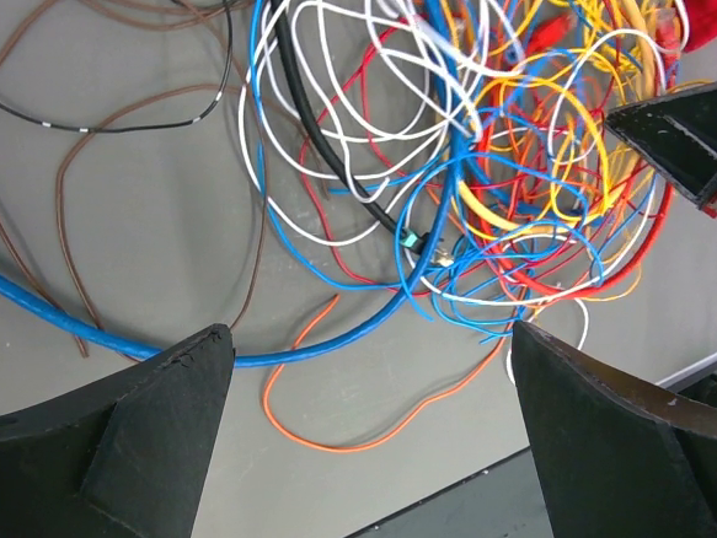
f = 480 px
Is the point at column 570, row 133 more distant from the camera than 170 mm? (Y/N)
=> Y
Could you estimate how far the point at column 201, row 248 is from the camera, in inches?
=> The depth is 9 in.
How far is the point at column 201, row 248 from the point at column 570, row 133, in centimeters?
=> Close to 25 cm.
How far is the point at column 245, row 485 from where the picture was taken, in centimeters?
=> Around 26 cm.
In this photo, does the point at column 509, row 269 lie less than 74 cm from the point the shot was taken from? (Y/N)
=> Y
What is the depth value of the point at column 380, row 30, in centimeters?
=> The depth is 25 cm.
